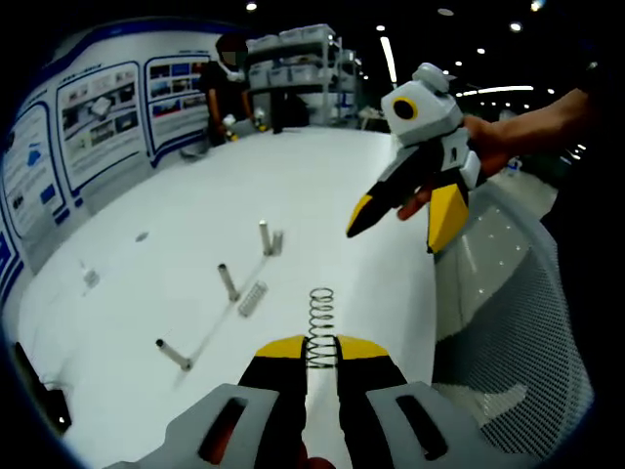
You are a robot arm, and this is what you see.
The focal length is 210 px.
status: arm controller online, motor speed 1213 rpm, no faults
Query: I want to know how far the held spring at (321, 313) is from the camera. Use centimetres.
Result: 23.9
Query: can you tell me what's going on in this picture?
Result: a gripper with yellow and black fingertips is holding a metal spring over a big white table, with some metal pins and more springs lying on it. a hand on the right holds another similar gripper. in the back there's a person in dark clothes, a shelf full of bins and some posters on the wall.
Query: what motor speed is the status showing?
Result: 1213 rpm
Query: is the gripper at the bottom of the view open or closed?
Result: it's closed around a spring.
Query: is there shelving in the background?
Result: yes, there's a shelving unit at the back.
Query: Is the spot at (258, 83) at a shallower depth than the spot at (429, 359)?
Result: Nope.
